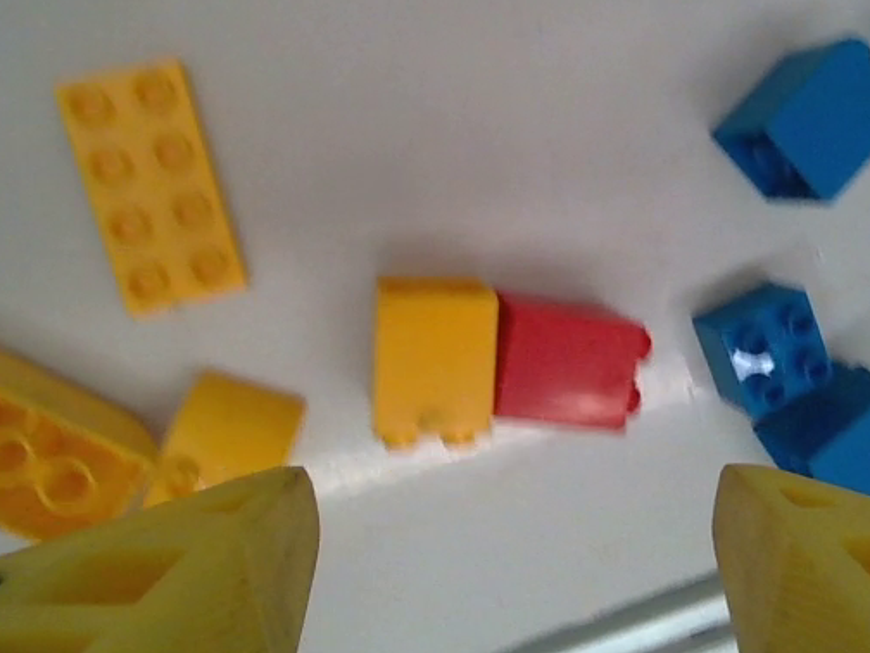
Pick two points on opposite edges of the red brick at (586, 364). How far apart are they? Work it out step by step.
Physical span ≈ 3.9 cm
Opposite edges: (498, 355), (635, 370)
Span in pixels = √((635 − 498)² + (370 − 355)²) = 138 px
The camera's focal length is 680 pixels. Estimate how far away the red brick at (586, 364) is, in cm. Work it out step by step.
Distance from the camera = focal length × physical span ÷ span in pixels = 680 × 3.9 ÷ 138 = 19.2 cm
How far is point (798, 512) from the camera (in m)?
0.075
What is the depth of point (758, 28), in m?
0.219
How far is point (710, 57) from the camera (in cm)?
21.7
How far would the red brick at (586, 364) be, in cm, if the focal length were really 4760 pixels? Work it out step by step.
Distance from the camera = focal length × physical span ÷ span in pixels = 4760 × 3.9 ÷ 138 = 134.5 cm
